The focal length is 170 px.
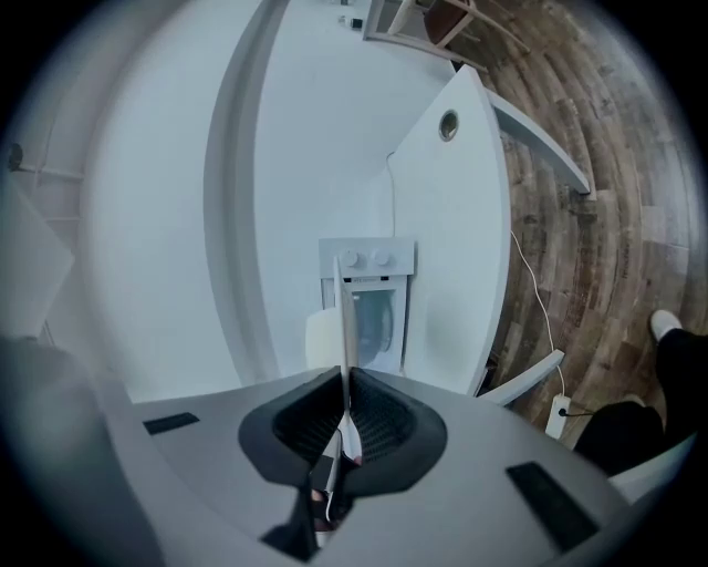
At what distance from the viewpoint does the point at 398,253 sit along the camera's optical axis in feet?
1.341

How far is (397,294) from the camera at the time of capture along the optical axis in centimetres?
47.6

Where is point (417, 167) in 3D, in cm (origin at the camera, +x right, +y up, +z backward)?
(16.9, 31.0, -37.6)

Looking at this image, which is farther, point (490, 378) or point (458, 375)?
point (490, 378)

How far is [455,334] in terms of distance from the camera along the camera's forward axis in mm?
297

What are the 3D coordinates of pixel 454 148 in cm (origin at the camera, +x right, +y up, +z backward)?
(19.0, 25.7, -23.7)

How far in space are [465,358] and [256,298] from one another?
2.759 feet

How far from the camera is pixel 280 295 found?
757 millimetres

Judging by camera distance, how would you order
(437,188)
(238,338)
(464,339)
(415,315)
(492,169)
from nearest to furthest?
(492,169), (464,339), (437,188), (415,315), (238,338)

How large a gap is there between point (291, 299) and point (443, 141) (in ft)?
2.602

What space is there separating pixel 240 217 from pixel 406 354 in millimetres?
889

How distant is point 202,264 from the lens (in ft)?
1.740

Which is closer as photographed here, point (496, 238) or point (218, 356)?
point (496, 238)

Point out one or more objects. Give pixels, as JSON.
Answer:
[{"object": "microwave", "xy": [375, 305]}, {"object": "plate", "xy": [344, 311]}]

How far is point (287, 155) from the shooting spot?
1.993ft

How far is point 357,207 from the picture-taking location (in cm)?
70.2

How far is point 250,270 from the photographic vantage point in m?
0.713

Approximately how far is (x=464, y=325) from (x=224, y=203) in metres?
0.986
